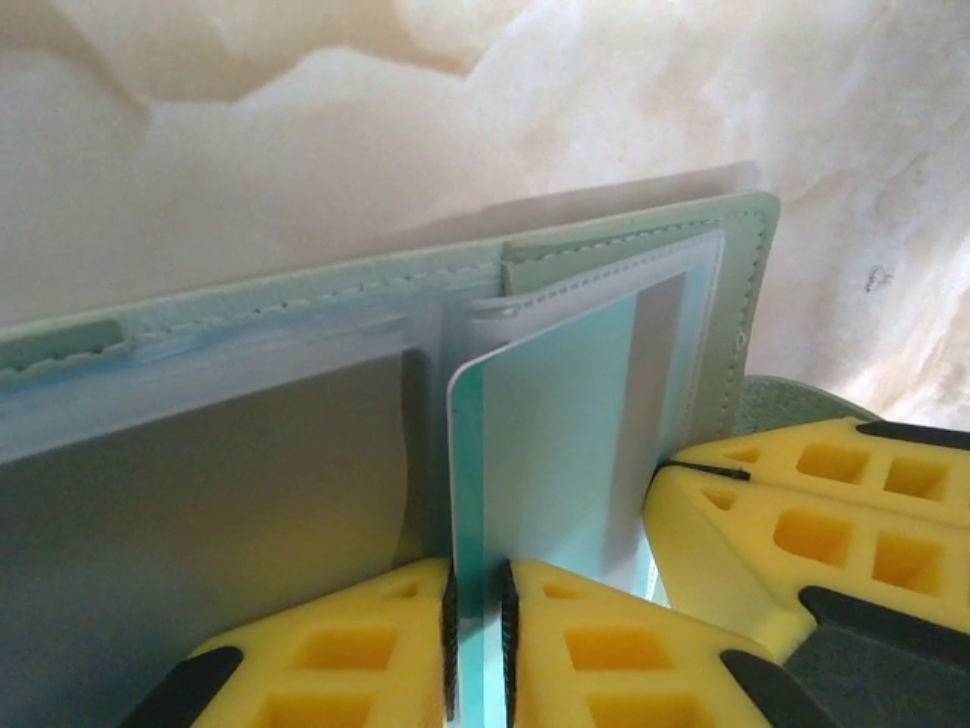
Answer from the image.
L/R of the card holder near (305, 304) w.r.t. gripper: left
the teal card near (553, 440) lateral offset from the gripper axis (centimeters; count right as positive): +1.1
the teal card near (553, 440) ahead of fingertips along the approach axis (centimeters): 0.7
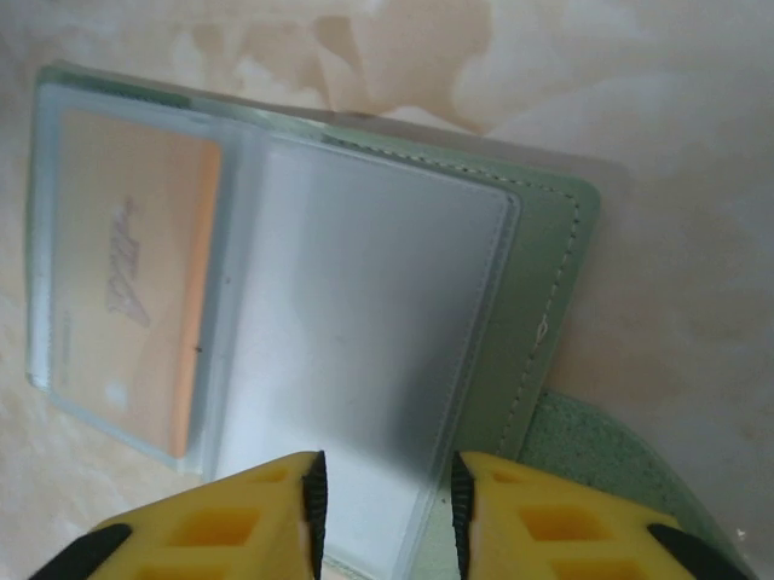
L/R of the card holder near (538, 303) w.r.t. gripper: right
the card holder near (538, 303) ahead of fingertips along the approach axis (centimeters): 1.1
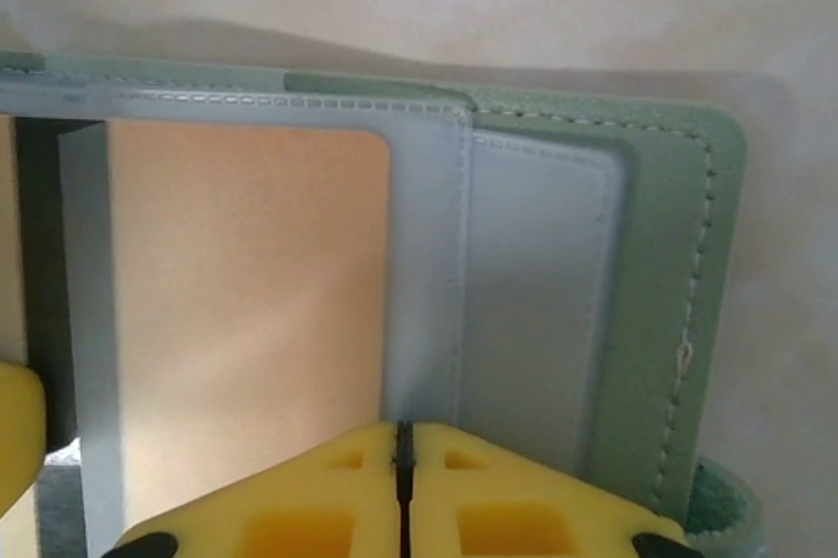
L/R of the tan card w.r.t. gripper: left
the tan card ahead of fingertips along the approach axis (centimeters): 1.0
